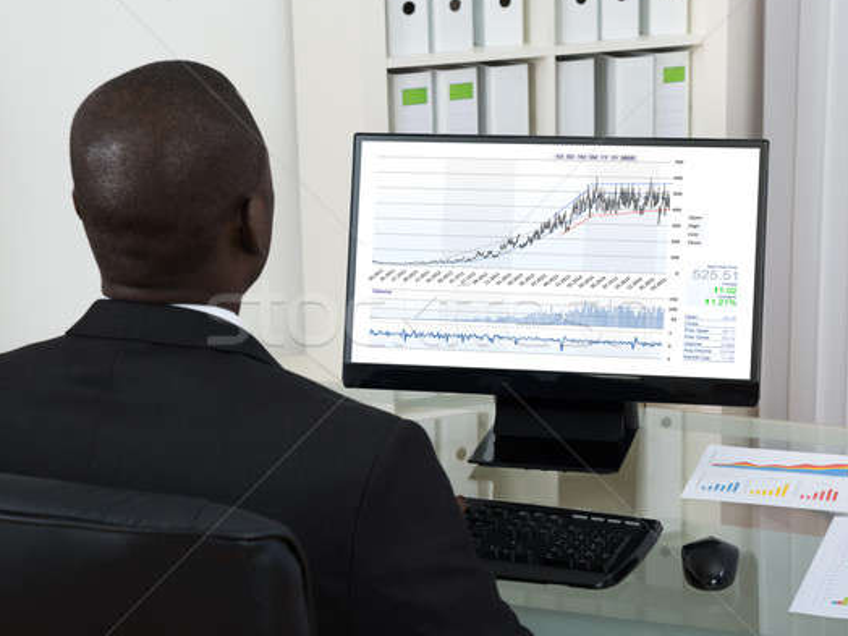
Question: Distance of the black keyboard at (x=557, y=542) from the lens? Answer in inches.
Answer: 84.9 inches.

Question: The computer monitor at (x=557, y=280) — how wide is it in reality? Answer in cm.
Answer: 57.5 centimetres.

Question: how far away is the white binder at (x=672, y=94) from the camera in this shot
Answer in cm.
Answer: 359.2 centimetres.

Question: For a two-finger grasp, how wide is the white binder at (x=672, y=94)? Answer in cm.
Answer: 7.0 centimetres.

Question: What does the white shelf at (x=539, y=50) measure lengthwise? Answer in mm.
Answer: 650 millimetres.

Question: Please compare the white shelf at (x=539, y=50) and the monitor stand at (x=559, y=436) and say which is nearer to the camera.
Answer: The monitor stand.

